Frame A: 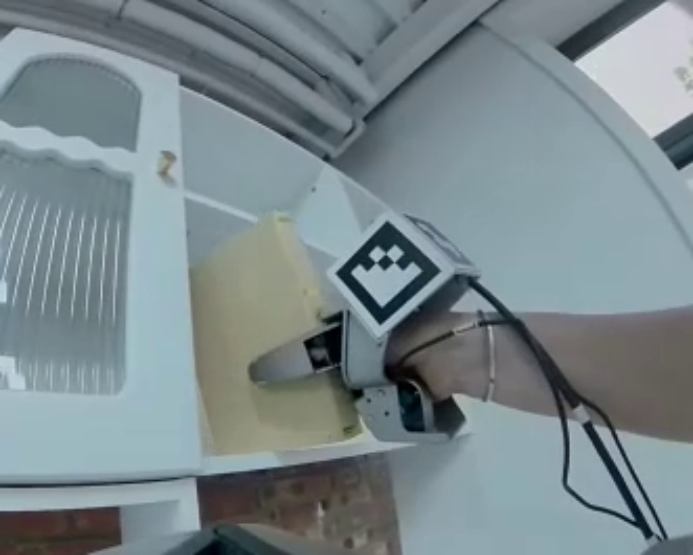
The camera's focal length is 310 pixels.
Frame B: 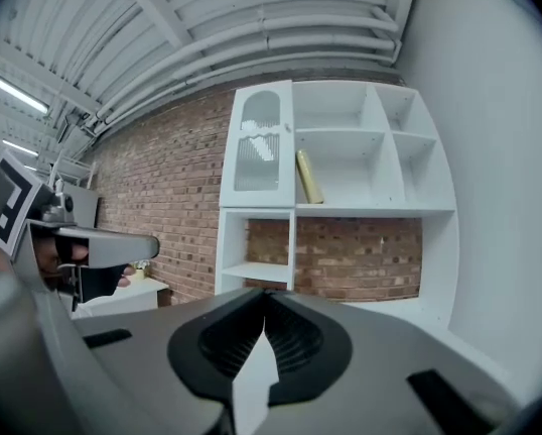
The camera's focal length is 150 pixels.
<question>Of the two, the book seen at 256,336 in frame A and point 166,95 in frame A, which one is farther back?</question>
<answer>Point 166,95 in frame A.</answer>
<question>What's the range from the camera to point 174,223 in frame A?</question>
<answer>302 millimeters.</answer>
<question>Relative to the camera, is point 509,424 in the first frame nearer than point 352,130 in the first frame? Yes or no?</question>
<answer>Yes.</answer>
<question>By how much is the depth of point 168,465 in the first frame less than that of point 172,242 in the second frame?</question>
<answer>824 millimeters.</answer>
